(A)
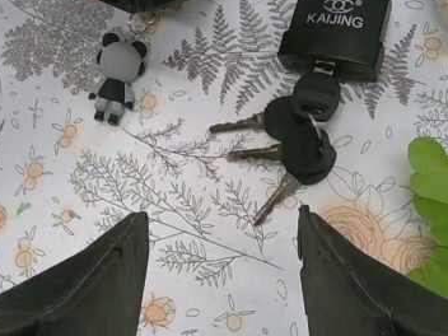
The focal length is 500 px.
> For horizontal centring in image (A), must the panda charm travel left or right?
right
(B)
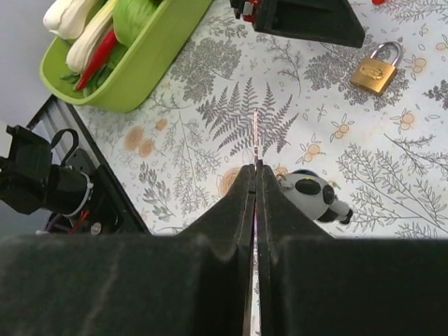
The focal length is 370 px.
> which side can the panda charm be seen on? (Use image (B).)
right
